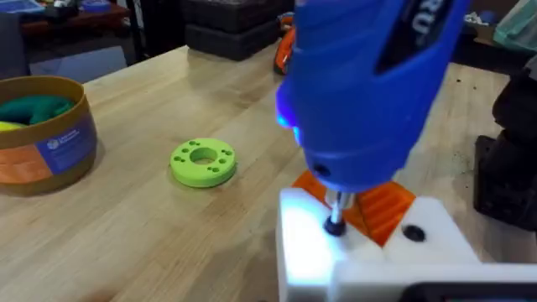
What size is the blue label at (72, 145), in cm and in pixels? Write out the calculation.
Physical size ≈ 6.8 cm
Edges: (44, 160), (95, 133)
Apparent size = sqrt((95 - 44)^2 + (160 - 133)^2) = 58 px
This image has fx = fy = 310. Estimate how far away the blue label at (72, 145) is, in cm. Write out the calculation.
Distance from the camera = focal length * physical size / apparent size = 310 * 6.8 / 58 = 36.3 cm
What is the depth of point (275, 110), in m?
0.572
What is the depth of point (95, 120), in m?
0.506
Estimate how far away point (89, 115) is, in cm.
38.7
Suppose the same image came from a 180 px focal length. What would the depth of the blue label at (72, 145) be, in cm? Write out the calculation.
Distance from the camera = focal length * physical size / apparent size = 180 * 6.8 / 58 = 21.1 cm
